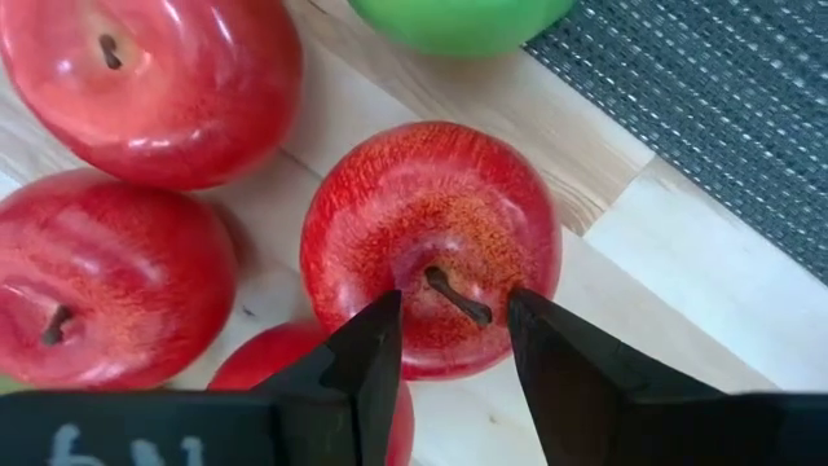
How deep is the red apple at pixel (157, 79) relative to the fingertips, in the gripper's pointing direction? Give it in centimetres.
2.1 centimetres
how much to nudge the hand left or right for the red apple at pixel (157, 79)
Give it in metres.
0.080 metres to the left
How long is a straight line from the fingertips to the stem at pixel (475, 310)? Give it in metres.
0.004 metres
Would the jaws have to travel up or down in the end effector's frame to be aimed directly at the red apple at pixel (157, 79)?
up
